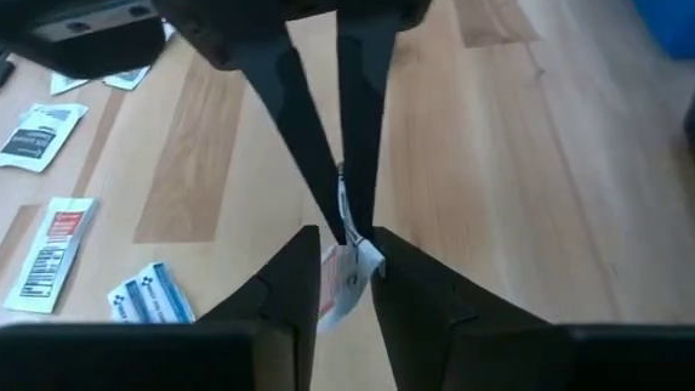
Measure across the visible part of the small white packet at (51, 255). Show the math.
Real size ≈ 6.3 cm
Edges: (26, 311), (77, 199)
Size in the image = √((77 − 26)² + (311 − 199)²) = 123 px
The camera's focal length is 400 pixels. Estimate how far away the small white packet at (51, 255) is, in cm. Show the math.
Depth = focal length × real size ÷ size in the image = 400 × 6.3 ÷ 123 = 20.5 cm
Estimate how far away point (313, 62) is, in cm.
24.6
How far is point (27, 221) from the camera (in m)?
0.23
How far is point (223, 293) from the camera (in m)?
0.18
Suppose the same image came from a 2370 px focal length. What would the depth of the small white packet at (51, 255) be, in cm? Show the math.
Depth = focal length × real size ÷ size in the image = 2370 × 6.3 ÷ 123 = 121.4 cm
